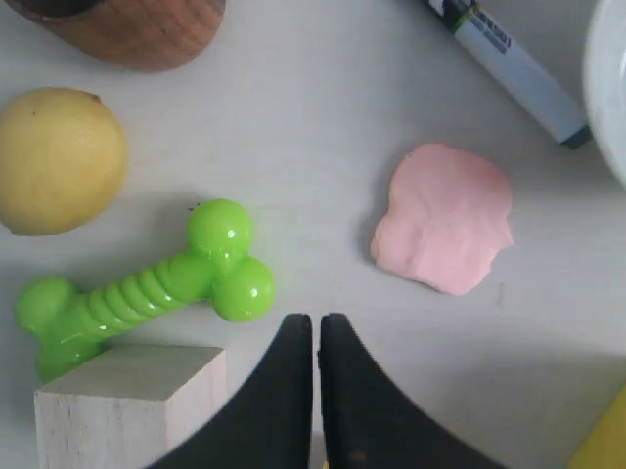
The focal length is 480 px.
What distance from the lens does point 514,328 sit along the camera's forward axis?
0.705ft

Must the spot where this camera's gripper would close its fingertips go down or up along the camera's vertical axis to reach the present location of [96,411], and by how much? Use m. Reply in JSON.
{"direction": "down", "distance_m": 0.045}

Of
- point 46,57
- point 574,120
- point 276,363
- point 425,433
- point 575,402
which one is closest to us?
point 425,433

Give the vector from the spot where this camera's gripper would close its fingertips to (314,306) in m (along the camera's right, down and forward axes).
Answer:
(0.000, 0.011, 0.114)

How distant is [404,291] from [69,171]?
6.17 inches

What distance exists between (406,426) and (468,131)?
16.9cm

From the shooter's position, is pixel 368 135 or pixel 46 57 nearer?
pixel 368 135

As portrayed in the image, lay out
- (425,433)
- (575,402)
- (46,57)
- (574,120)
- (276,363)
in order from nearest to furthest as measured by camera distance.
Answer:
(425,433)
(276,363)
(574,120)
(575,402)
(46,57)

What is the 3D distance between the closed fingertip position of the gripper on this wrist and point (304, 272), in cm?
11.4

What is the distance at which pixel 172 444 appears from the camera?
19.5 centimetres

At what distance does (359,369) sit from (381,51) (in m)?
0.170

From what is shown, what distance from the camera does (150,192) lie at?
24.9 centimetres

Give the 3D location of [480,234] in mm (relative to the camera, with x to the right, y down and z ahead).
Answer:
(75, 9, 215)

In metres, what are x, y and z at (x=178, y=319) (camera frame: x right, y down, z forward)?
(-0.069, 0.054, 0.251)

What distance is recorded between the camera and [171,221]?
0.247m

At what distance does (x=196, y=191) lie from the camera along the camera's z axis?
24.4cm

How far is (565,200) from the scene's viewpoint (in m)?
0.208

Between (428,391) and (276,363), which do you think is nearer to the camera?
(276,363)

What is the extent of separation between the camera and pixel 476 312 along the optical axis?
21.8 cm

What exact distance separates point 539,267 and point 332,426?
0.155 m

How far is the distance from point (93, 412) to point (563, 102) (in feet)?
0.739

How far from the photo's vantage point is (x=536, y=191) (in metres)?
0.210

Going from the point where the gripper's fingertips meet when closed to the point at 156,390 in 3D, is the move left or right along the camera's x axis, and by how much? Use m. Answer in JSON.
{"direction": "left", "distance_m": 0.065}

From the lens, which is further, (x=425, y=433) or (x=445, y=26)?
(x=445, y=26)

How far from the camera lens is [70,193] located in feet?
0.690

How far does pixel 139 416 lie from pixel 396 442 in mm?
157

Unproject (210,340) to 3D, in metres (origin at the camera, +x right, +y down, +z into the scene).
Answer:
(-0.052, 0.064, 0.248)
